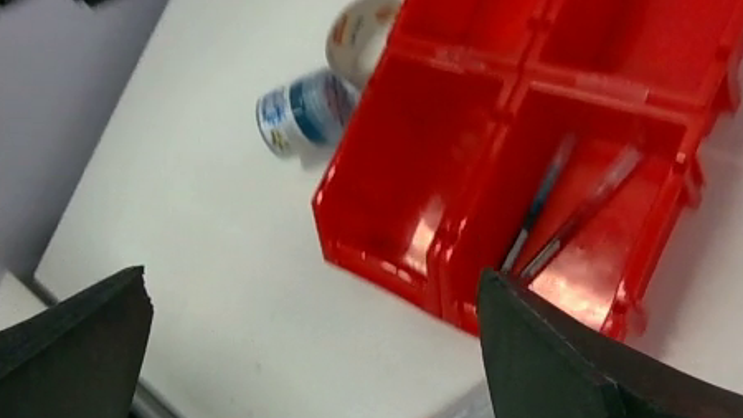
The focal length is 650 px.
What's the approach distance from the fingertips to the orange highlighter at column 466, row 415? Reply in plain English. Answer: The orange highlighter at column 466, row 415: 99 mm.
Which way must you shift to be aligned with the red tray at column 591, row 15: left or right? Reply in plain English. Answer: Right for the red tray at column 591, row 15.
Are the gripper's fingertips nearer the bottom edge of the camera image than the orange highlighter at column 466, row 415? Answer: No.
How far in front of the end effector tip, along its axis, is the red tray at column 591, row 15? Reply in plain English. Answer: 320 mm along the approach axis.
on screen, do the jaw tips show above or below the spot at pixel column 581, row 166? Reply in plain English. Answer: In the image, the jaw tips are below the spot at pixel column 581, row 166.
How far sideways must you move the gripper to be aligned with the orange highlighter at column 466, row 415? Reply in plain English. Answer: Around 98 mm right.
